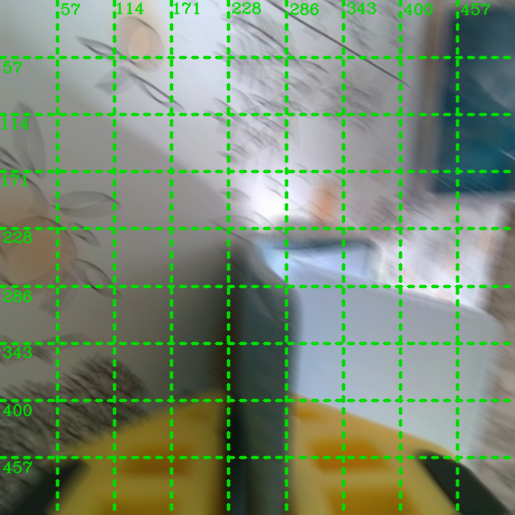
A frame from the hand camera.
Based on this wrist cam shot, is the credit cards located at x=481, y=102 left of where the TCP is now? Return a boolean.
False
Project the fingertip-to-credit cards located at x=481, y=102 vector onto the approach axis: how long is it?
0.14m.
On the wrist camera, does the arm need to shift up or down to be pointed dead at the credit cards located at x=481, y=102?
Up.
